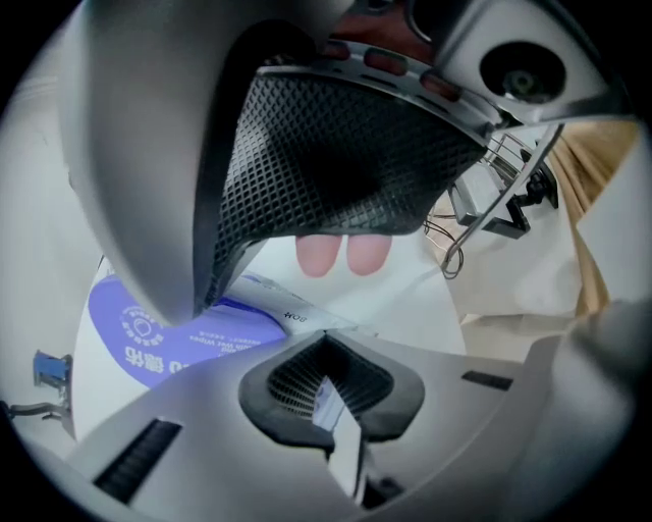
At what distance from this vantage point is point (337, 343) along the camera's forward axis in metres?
0.071

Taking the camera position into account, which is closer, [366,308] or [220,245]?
[220,245]

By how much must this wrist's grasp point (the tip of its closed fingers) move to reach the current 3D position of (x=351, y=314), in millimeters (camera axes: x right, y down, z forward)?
(14, -7, 12)

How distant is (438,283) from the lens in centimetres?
12.6

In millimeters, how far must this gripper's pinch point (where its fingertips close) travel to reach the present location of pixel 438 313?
92

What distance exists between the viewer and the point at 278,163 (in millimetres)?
67

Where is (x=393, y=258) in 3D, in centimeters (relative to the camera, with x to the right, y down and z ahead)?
(6.8, 0.0, 14.5)

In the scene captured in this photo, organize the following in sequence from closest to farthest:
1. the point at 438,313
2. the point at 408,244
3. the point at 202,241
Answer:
1. the point at 202,241
2. the point at 438,313
3. the point at 408,244

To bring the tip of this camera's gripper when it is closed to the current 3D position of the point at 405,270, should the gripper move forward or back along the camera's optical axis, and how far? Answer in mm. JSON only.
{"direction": "forward", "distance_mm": 27}

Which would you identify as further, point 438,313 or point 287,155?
point 438,313

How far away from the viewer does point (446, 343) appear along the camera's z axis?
99mm

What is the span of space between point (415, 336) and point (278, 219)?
13.0 cm

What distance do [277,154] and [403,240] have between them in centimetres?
14.6

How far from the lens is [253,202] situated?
0.070 metres

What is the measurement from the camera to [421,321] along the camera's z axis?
111mm

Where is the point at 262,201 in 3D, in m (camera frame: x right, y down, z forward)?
(-0.031, -0.028, 0.070)

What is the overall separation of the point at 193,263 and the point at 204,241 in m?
0.013

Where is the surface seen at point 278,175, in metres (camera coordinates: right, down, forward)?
(-0.023, -0.041, 0.069)

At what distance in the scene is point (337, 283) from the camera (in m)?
0.138

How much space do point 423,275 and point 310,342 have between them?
121 mm

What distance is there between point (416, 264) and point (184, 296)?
18.1 centimetres

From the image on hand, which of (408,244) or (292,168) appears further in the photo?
(408,244)

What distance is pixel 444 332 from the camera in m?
0.104

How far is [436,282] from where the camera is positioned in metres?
0.127

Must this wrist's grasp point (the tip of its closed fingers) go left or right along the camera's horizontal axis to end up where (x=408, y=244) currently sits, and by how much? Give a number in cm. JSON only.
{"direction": "right", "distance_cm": 8.1}

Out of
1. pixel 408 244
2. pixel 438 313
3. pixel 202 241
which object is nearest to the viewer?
pixel 202 241

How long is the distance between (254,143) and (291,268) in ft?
0.363
